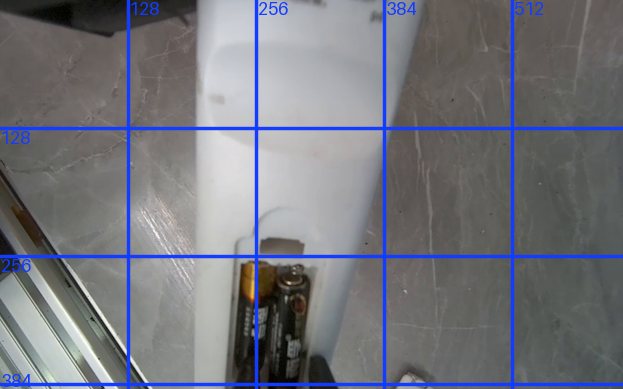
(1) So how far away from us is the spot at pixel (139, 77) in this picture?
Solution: About 221 mm
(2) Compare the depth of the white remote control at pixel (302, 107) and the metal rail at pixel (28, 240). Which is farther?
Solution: The metal rail
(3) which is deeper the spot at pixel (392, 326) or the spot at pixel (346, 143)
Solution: The spot at pixel (392, 326)
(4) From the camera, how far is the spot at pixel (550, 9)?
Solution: About 233 mm
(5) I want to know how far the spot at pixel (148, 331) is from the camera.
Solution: About 218 mm
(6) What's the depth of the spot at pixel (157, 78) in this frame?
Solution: About 221 mm
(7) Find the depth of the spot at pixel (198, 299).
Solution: About 85 mm
